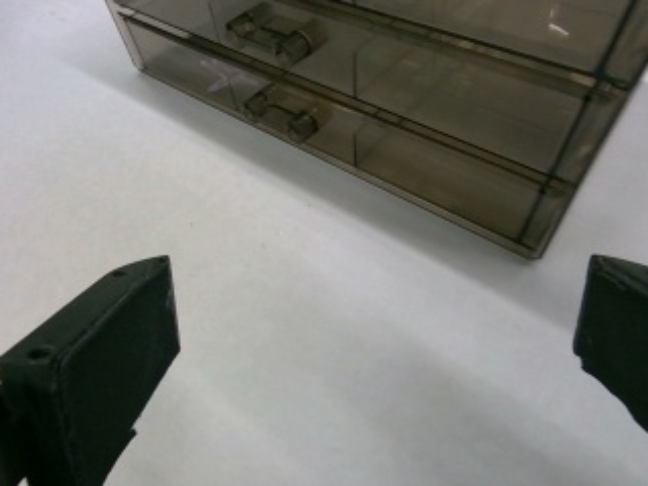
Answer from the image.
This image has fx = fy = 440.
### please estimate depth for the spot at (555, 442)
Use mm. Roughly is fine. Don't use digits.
One hundred twenty-one millimetres.

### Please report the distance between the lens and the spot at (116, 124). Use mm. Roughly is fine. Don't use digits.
Two hundred twenty-seven millimetres.

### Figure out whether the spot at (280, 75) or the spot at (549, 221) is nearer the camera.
The spot at (549, 221).

